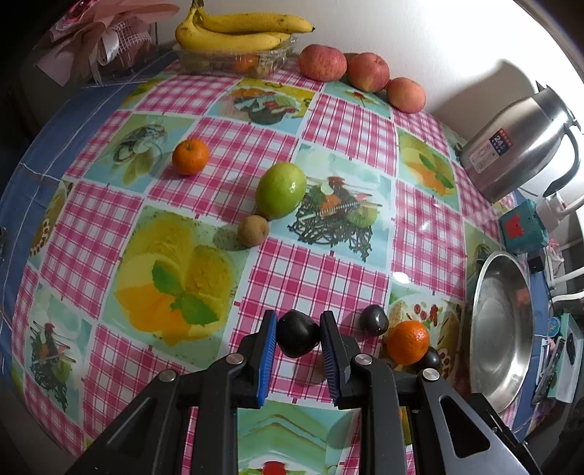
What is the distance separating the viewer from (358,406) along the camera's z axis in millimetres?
63

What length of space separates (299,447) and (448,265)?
9.73 inches

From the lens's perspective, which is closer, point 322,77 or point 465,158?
point 322,77

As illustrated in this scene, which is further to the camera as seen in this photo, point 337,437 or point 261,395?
point 337,437

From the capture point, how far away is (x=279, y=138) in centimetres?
22.3

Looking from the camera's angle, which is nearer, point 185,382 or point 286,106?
point 185,382

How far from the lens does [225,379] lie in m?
0.064

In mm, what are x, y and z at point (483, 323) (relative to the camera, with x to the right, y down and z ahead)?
(251, 88, 213)

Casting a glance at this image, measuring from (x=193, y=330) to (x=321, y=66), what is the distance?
378mm

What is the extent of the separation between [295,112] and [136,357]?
311mm

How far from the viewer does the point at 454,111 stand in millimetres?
302

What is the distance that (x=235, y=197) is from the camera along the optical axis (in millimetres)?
194

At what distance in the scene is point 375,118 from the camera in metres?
0.272

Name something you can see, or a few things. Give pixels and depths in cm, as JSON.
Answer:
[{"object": "dark plum", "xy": [295, 338], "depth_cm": 10.9}]

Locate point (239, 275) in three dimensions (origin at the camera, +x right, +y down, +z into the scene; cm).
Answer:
(-4.5, 1.4, 17.5)

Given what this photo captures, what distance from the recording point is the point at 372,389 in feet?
0.190

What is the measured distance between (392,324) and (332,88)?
34.6cm

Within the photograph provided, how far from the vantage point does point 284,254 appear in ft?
0.615
